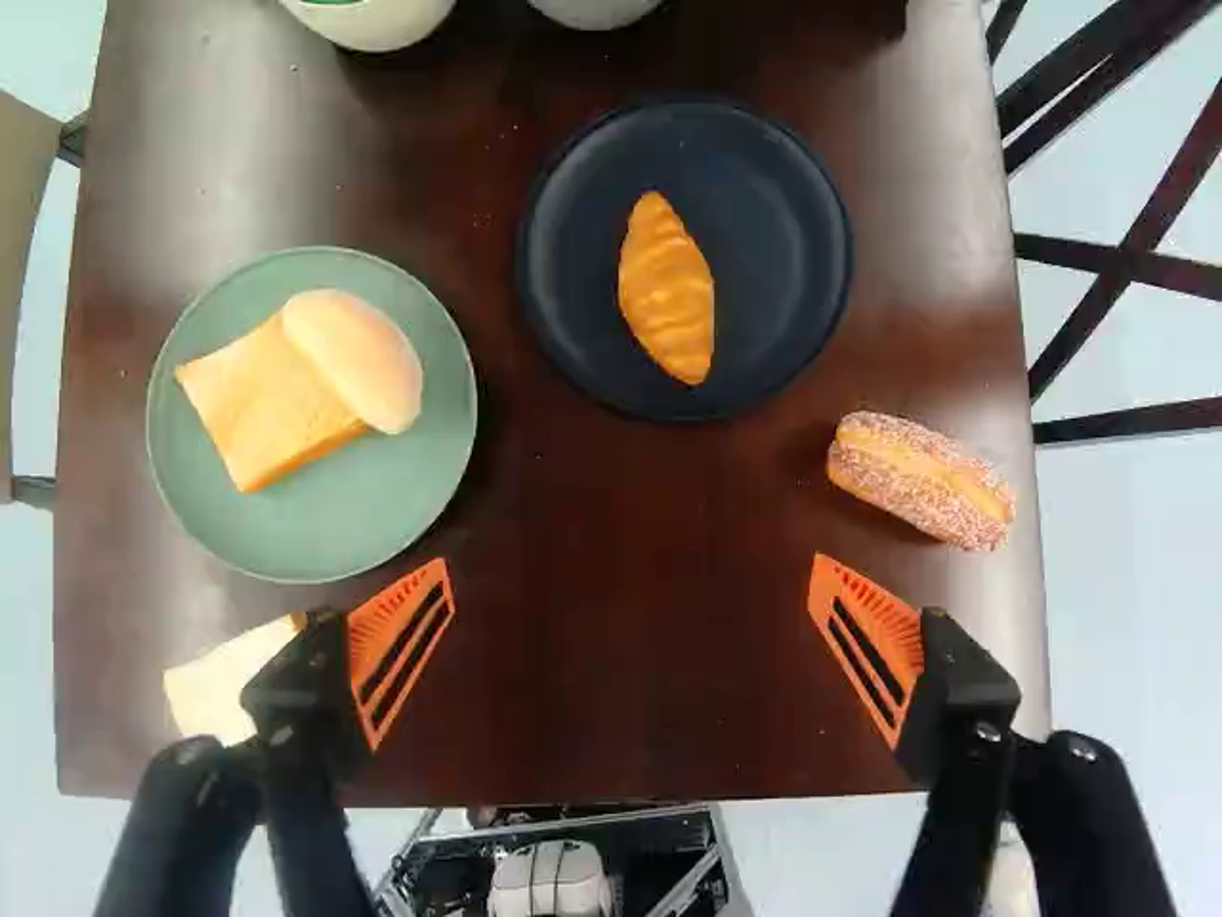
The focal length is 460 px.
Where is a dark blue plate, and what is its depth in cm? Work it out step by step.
Location: (778, 308)
Edges: (568, 375), (800, 143)
Apparent size = √((800 − 568)² + (375 − 143)²) = 328 px
Physical size ≈ 26.0 cm
Depth = focal length × physical size ÷ apparent size = 460 × 26.0 ÷ 328 = 36.5 cm
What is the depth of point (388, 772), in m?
0.349
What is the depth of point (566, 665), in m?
0.353
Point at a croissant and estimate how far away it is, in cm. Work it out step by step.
Location: (667, 287)
Edges: (665, 199), (665, 371)
Apparent size = 371 − 199 = 172 px
Physical size ≈ 12.8 cm
Depth = focal length × physical size ÷ apparent size = 460 × 12.8 ÷ 172 = 34.2 cm
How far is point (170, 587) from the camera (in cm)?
35.6
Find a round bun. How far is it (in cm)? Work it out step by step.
Location: (358, 356)
Edges: (327, 383), (394, 323)
Apparent size = √((394 − 327)² + (383 − 323)²) = 90 px
Physical size ≈ 6.1 cm
Depth = focal length × physical size ÷ apparent size = 460 × 6.1 ÷ 90 = 31.2 cm
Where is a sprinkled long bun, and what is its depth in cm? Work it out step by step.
Location: (921, 480)
Edges: (835, 432), (1010, 525)
Apparent size = √((1010 − 835)² + (525 − 432)²) = 198 px
Physical size ≈ 12.9 cm
Depth = focal length × physical size ÷ apparent size = 460 × 12.9 ÷ 198 = 30.0 cm
